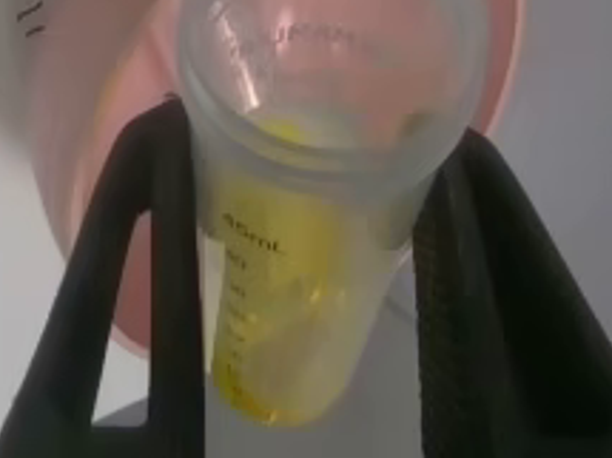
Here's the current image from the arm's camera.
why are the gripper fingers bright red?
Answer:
They aren't red, the gripper fingers are black.
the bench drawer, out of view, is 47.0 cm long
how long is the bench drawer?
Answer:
The bench drawer is 47.0 cm long.
what depth is the point at (29, 450) at
Report lengths in m.
Answer:
0.078
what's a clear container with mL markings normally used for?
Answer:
It's normally used for holding and measuring liquids.
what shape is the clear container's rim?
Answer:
round, like a ring
Would you say the point at (58, 46) sits under 0.1 m away from the camera? (yes/no)
Answer:
No
Give the depth of the point at (18, 86) relative to the camera. Report lengths in m.
Answer:
0.257
